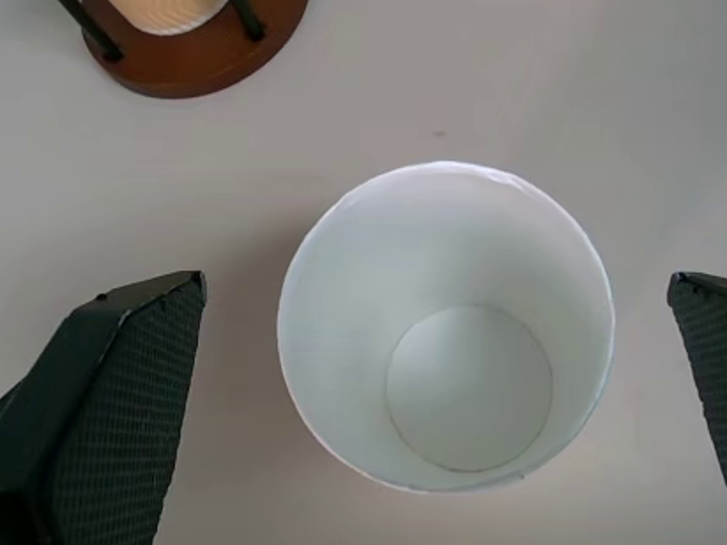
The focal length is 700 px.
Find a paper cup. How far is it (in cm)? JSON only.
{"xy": [444, 308], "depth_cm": 23.3}
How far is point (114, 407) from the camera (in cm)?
7.1
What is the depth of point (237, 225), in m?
0.272
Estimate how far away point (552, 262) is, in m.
0.168
